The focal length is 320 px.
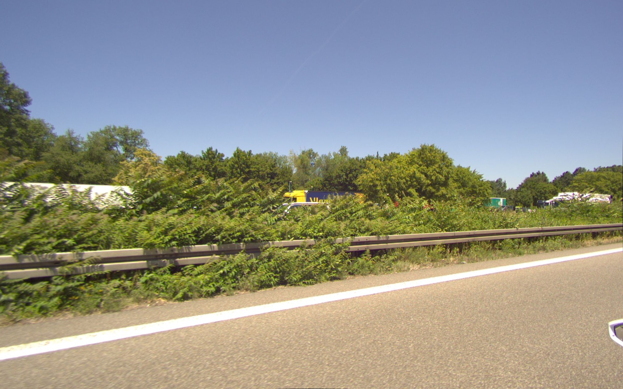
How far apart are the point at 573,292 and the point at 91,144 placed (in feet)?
252

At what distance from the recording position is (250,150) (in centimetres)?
6290

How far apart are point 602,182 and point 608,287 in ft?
313

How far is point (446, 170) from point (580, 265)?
37719 millimetres

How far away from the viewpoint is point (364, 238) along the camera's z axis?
7111 mm

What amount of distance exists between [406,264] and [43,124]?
92.0 m

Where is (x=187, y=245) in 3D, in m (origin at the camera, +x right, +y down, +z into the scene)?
(-2.05, 0.76, 5.21)

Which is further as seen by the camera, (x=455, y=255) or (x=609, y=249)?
(x=609, y=249)

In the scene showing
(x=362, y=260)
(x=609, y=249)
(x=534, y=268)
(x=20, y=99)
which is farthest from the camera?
(x=20, y=99)

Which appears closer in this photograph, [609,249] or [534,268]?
[534,268]

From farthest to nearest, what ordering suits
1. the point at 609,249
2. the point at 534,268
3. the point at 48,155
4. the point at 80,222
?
1. the point at 48,155
2. the point at 609,249
3. the point at 534,268
4. the point at 80,222

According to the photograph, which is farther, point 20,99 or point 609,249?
point 20,99

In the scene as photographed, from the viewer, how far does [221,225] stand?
565 centimetres

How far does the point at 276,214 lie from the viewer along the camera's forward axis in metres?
6.84

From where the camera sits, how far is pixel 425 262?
765 centimetres

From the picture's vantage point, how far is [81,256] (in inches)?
176

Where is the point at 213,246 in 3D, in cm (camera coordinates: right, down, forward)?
(-173, 81, 546)

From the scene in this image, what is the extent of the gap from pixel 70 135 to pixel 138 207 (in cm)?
7205

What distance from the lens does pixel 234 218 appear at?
6.34 metres

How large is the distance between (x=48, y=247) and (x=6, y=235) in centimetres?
53

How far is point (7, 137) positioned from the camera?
44694mm

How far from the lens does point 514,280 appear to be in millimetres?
6075

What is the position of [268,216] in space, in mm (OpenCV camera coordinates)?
(-928, 385, 6559)
